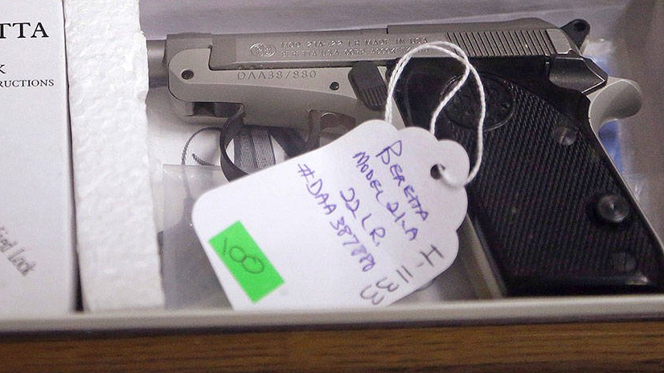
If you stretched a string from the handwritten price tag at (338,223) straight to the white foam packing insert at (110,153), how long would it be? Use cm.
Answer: 5.8 cm
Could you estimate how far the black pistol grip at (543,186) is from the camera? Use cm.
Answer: 33.7 cm
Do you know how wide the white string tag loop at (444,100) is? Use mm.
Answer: 27 mm
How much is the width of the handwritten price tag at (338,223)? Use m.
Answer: 0.039 m
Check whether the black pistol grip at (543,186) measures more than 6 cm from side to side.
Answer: no
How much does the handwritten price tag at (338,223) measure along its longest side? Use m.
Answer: 0.063 m
